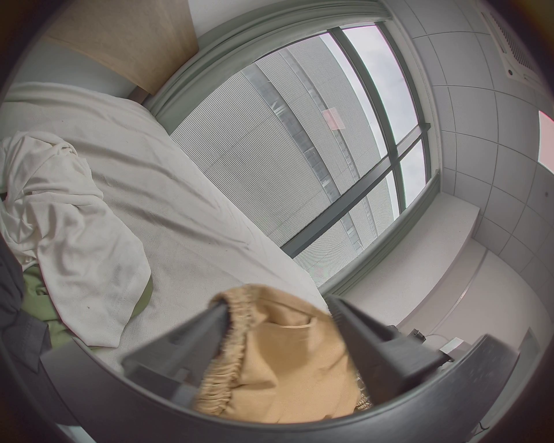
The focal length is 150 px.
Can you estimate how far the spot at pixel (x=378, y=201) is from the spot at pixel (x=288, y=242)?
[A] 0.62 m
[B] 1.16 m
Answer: B
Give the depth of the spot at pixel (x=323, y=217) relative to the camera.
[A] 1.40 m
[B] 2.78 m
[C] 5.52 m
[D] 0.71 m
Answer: A
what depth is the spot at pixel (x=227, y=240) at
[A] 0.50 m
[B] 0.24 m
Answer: A
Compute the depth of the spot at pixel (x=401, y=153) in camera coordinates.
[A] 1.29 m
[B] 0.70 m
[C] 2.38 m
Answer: A
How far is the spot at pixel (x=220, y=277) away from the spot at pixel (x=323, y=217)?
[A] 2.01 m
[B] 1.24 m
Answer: B
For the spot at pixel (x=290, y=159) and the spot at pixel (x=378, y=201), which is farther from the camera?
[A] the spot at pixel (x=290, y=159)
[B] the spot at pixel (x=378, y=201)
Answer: B
